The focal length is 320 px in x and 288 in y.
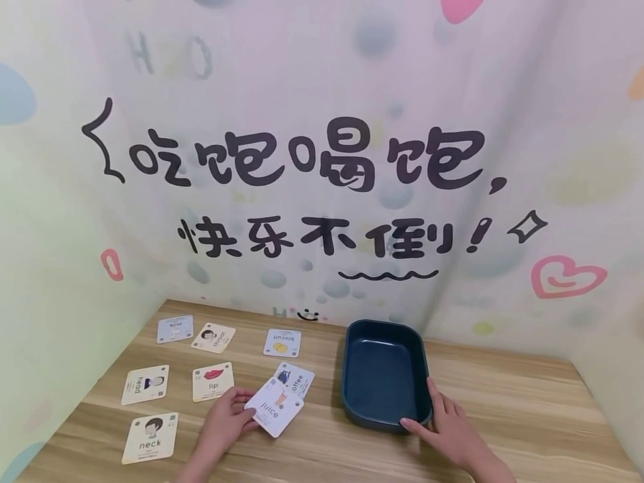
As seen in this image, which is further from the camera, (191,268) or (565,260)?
(191,268)

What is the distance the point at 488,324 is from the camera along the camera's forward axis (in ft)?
2.44

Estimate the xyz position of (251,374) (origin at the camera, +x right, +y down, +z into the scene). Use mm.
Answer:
(-150, 311, 672)

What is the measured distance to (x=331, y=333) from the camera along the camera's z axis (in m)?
0.80

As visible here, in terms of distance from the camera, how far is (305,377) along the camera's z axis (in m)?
0.67

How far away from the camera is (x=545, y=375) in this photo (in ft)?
2.43

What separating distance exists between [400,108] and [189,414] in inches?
27.01

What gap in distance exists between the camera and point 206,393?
630 millimetres

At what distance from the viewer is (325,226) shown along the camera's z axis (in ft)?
2.06

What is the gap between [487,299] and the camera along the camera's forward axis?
2.308ft

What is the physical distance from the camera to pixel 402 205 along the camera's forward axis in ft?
1.85

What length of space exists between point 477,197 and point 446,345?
1.506 feet

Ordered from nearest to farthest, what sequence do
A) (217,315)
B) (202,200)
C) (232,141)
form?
(232,141) → (202,200) → (217,315)

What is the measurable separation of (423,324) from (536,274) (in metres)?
0.27

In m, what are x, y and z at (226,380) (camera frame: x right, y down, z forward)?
(-0.199, 0.318, 0.656)

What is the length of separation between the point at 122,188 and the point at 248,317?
444 mm

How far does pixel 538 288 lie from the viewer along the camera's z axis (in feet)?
2.18

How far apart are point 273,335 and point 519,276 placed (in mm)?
553

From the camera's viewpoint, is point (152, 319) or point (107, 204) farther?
point (152, 319)

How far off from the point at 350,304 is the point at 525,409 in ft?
1.35

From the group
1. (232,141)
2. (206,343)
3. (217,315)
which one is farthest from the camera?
(217,315)

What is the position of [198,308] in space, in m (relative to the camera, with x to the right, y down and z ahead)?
(-0.325, 0.196, 0.829)

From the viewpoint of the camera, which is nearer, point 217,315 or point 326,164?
point 326,164
